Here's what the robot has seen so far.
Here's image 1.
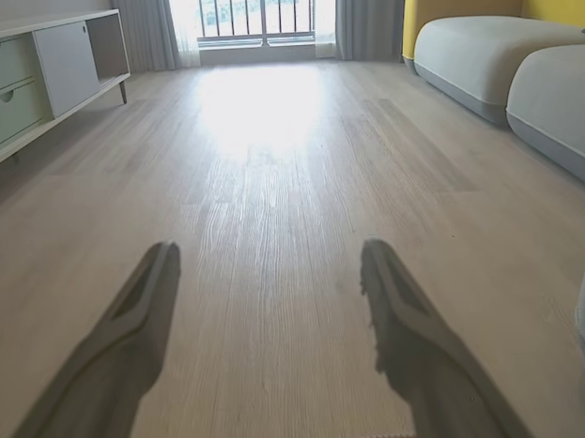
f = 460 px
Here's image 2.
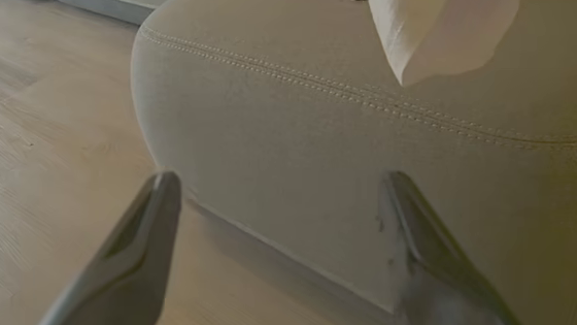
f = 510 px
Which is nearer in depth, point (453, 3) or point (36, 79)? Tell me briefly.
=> point (453, 3)
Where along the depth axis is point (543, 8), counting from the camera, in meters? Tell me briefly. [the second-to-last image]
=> The camera is 2.35 meters from point (543, 8).
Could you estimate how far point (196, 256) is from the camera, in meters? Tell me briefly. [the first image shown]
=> 1.13 meters or so.
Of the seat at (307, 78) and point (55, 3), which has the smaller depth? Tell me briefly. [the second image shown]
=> The seat at (307, 78) is closer to the camera.
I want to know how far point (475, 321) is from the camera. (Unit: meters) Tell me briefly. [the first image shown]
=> The camera is 0.89 meters from point (475, 321).
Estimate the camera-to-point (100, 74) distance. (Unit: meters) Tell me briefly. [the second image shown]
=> Roughly 1.25 meters from the viewpoint.
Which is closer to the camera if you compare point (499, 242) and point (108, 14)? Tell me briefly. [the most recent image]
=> The nearer one is point (499, 242).
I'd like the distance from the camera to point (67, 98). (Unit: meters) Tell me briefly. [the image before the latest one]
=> Approximately 1.76 meters.
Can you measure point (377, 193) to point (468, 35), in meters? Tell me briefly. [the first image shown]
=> About 1.11 meters apart.
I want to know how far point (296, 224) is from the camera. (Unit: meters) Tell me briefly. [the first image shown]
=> I'd say 1.25 meters.
